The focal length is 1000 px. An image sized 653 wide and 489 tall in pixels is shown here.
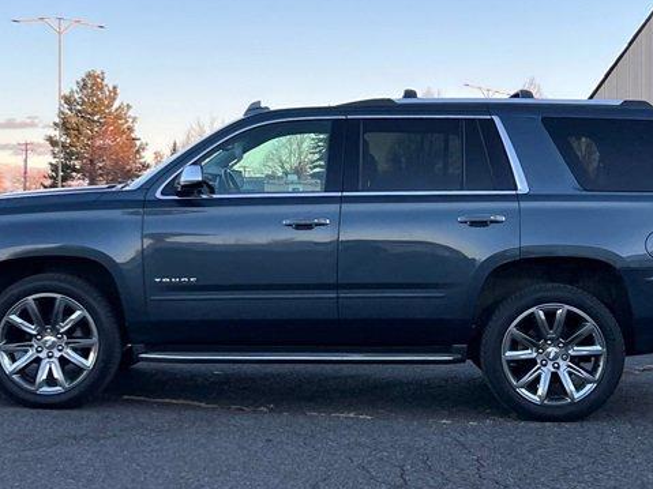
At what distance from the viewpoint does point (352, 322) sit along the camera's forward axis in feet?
20.4

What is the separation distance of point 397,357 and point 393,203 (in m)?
0.96

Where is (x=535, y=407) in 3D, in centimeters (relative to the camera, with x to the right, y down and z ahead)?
(127, 100, 615)

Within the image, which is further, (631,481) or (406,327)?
(406,327)

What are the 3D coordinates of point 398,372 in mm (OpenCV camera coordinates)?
(572, 1014, 7955)

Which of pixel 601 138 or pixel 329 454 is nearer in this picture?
pixel 329 454

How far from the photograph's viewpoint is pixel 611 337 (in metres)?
6.15

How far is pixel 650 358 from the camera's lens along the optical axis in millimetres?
8936

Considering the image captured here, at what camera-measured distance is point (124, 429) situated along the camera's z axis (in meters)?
5.88

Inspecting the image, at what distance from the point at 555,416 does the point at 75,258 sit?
3161 mm

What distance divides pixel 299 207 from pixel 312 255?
312 millimetres

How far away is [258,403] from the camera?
6.70 metres

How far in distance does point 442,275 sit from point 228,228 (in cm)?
136

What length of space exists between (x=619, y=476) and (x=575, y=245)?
162cm

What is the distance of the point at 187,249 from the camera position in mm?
6223

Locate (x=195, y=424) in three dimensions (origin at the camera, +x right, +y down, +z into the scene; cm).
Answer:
(-79, 108, 604)

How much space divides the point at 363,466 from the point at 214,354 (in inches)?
59.9

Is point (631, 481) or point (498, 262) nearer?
point (631, 481)

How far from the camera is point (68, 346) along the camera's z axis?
631cm

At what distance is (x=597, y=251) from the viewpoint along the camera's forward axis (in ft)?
20.3

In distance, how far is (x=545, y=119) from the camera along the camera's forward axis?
253 inches
